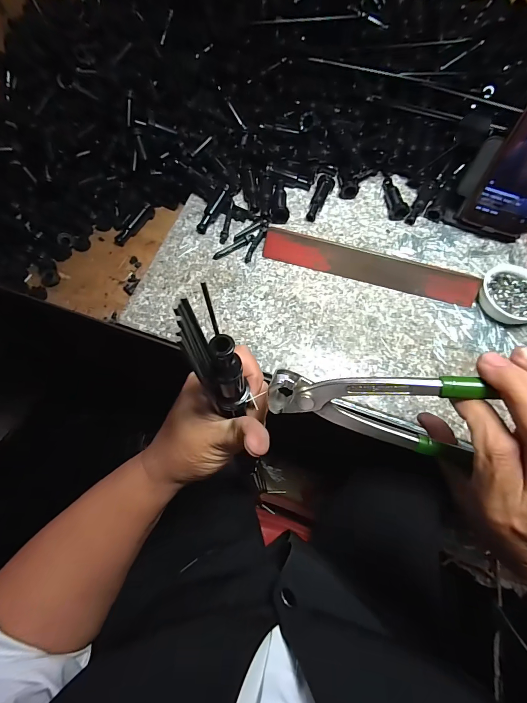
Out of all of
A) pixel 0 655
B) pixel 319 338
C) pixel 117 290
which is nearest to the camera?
pixel 0 655

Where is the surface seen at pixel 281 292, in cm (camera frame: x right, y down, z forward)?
(2.2, -7.2, 40.7)

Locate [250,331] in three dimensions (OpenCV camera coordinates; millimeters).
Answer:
(-15, -23, 386)

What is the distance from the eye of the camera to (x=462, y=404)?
0.193 m

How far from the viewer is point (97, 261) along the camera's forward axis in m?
0.450

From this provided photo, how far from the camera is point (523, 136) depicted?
0.367 m

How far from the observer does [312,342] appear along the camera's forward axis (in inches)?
15.07

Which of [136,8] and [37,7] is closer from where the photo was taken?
[37,7]

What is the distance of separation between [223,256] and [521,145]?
36.3 cm

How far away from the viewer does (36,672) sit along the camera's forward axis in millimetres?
233

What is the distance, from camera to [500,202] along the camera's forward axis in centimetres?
41.0

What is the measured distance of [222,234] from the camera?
427 millimetres

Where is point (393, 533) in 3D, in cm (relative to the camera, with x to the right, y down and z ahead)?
(16.8, 23.6, 44.4)

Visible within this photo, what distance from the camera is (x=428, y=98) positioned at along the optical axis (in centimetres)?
44.6

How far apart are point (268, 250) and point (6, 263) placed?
33.1cm

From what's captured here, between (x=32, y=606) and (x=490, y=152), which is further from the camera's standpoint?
(x=490, y=152)

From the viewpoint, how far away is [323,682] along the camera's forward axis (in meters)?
0.208

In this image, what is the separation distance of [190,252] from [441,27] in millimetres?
476

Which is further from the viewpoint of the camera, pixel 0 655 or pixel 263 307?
pixel 263 307

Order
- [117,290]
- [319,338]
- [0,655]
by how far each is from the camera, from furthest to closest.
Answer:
[117,290] → [319,338] → [0,655]

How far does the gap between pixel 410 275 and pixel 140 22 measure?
1.677 feet

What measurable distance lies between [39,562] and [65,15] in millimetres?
611

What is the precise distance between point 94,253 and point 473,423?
46.8cm
